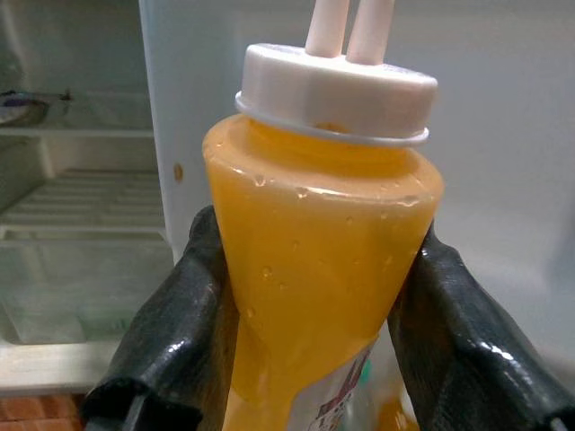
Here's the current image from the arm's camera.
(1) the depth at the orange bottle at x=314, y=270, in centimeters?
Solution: Around 6 cm
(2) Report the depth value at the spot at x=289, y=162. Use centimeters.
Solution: Around 6 cm
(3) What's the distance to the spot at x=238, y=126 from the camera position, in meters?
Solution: Around 0.07 m
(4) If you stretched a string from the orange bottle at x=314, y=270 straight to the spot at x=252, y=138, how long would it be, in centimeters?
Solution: Around 3 cm
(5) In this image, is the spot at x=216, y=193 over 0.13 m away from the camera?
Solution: No
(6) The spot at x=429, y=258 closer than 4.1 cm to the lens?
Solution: No
